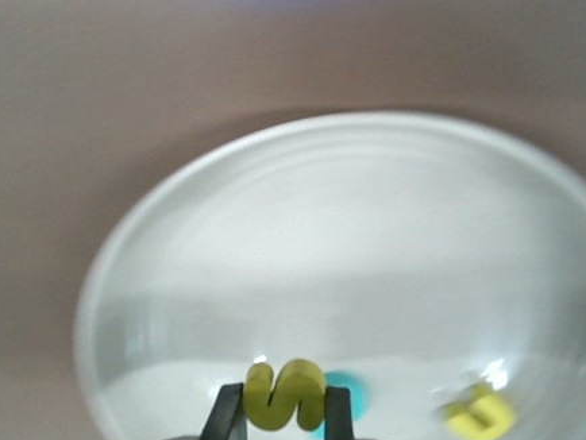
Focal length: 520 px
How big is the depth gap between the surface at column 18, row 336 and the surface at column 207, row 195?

about 1.9 inches

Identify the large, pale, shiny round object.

A white bowl or dish.

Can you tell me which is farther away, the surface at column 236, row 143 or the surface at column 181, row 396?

the surface at column 181, row 396

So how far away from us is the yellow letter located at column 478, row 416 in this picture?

about 8.4 inches

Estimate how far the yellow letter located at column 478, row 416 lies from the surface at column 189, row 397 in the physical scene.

about 4.8 inches

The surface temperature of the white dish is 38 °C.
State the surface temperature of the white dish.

38 °C.

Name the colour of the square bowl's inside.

It's white, but the bowl is round.

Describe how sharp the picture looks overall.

Blurry, especially toward the edges.

